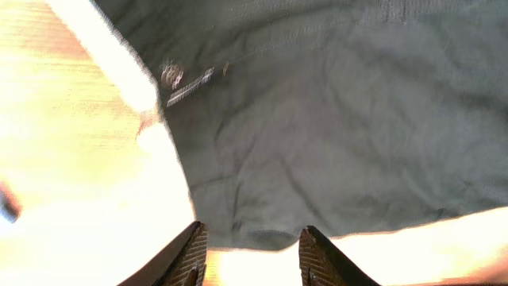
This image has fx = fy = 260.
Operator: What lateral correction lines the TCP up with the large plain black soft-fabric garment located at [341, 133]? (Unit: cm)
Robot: For the large plain black soft-fabric garment located at [341, 133]: 9.1 centimeters right.
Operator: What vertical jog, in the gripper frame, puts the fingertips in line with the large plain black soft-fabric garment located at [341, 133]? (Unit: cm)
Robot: The TCP, moving up or down in the end effector's frame to center on the large plain black soft-fabric garment located at [341, 133], needs to go 3.7 centimeters down.
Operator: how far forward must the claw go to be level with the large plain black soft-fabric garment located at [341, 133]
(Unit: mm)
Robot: 177 millimeters or so.
